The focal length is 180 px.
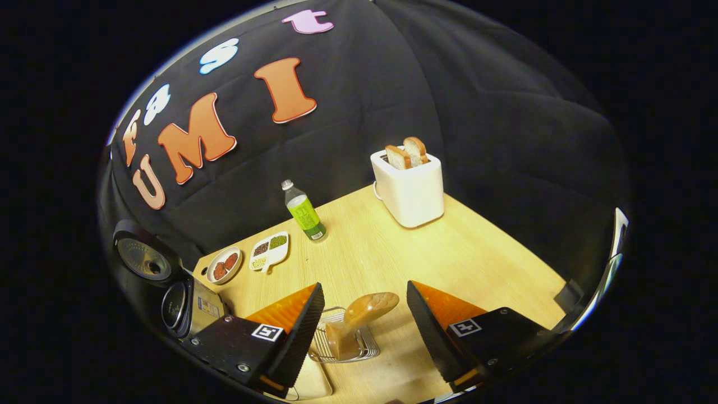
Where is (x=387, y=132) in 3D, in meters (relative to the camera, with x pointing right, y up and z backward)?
(0.110, 0.343, -0.670)

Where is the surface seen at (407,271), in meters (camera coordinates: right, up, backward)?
(0.092, -0.145, -0.320)

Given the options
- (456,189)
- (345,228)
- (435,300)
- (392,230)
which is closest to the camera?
(435,300)

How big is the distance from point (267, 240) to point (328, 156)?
0.431m

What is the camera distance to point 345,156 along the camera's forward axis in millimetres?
694

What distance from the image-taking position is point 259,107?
47.7 cm

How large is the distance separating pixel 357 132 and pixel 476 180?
53.9cm

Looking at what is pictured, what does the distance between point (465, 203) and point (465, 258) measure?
1.781 feet

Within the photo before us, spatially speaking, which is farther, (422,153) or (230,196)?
(230,196)

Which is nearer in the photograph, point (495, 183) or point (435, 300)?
point (435, 300)

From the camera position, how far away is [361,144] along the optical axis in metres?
0.687

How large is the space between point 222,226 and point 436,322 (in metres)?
0.871

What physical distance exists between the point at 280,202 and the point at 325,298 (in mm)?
515

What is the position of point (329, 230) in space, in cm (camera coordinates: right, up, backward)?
(-9.4, -8.5, -53.0)

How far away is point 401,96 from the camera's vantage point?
0.588m

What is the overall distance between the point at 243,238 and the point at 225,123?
580 millimetres

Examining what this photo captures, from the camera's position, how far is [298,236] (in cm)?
55.2

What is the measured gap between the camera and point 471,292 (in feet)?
0.742

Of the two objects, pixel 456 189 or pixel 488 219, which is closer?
pixel 488 219

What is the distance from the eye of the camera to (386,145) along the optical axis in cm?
70.0

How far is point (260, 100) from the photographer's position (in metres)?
0.463

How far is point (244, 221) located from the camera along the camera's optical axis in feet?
2.188

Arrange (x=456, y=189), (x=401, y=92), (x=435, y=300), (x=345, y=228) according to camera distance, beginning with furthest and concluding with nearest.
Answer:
(x=456, y=189), (x=401, y=92), (x=345, y=228), (x=435, y=300)
